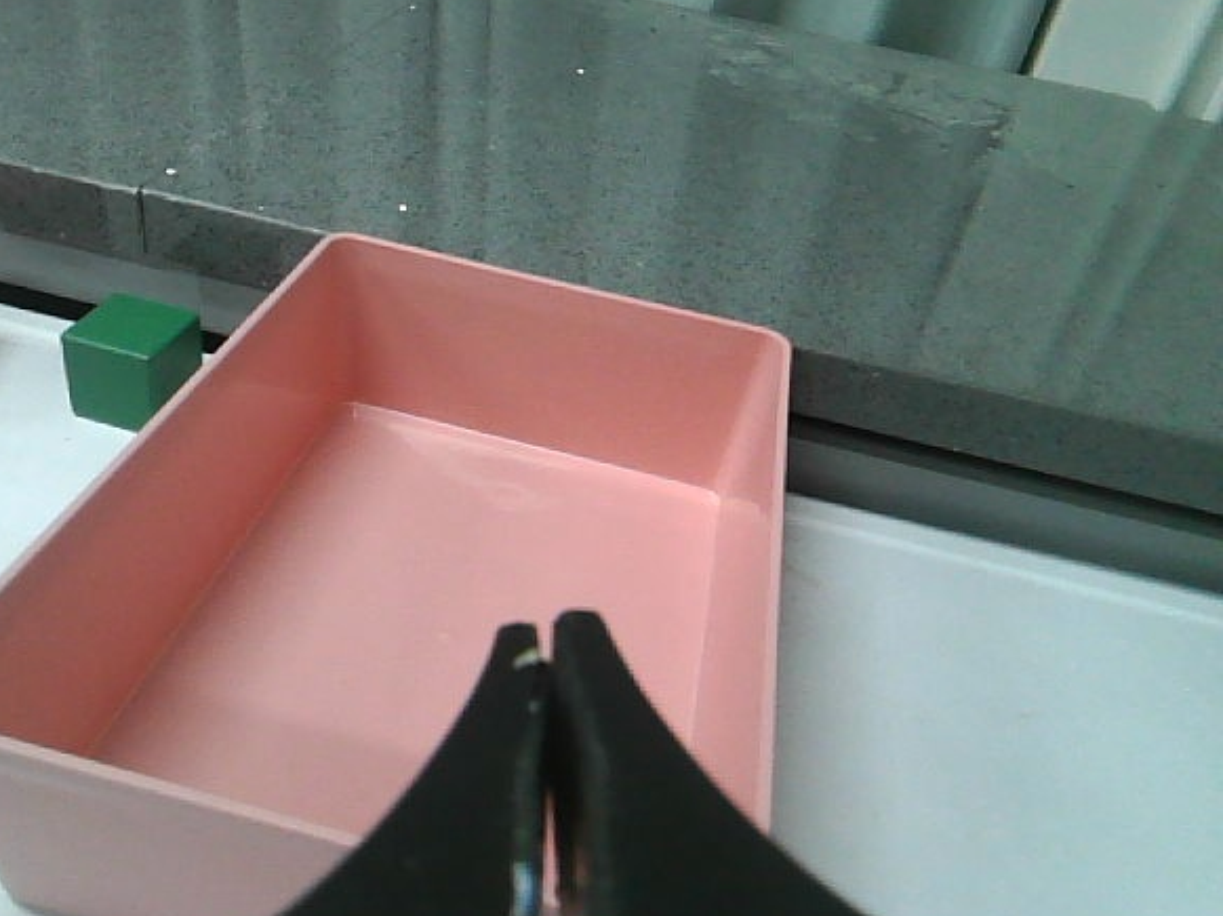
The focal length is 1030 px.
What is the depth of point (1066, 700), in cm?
47.3
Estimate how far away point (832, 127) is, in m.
0.799
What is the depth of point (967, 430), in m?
0.516
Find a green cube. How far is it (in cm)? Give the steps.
Location: (135, 348)
Opposite edges: (113, 425), (143, 300)
Size in the image = √((143 - 113)² + (425 - 300)²) = 129 px
Physical size ≈ 6.8 cm
Distance from the camera = focal length × physical size / size in the image = 1030 × 6.8 / 129 = 54.3 cm
